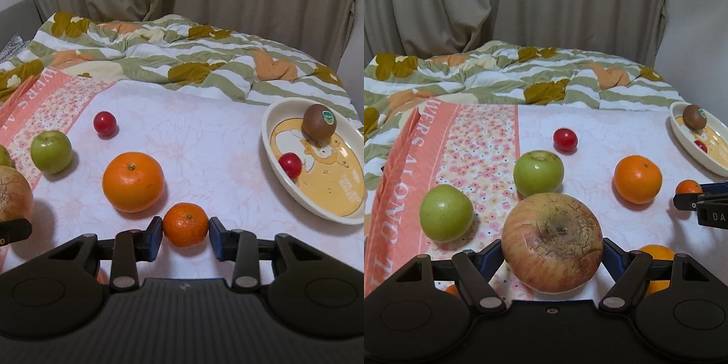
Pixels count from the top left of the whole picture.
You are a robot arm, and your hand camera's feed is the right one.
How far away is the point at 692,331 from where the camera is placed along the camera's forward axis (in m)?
0.036

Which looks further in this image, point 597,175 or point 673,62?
point 673,62

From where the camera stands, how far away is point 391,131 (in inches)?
21.22

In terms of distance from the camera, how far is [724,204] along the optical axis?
0.110 meters

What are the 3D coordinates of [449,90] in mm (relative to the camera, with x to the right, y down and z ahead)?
(-382, -365, 713)

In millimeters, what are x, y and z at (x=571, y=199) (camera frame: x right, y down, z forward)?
(17, 12, 140)

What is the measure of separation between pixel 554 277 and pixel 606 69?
40.65 inches

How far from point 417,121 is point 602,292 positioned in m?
0.358

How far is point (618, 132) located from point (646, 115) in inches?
4.15

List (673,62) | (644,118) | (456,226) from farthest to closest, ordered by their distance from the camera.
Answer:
(673,62)
(644,118)
(456,226)

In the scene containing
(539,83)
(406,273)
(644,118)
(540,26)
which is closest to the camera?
(406,273)

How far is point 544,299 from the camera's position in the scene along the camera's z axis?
0.162 m

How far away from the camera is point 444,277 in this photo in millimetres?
87

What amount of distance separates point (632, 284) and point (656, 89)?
3.369ft

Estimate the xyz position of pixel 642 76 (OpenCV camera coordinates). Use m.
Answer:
(0.502, -0.566, 0.913)

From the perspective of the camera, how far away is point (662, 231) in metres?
0.209

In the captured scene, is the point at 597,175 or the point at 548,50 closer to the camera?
the point at 597,175

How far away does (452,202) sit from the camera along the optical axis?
0.173m

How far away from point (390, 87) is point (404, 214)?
0.834m

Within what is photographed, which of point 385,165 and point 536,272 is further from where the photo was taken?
point 385,165

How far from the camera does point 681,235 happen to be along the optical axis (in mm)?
205

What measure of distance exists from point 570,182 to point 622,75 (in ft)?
2.745

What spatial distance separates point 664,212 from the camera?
22.4cm
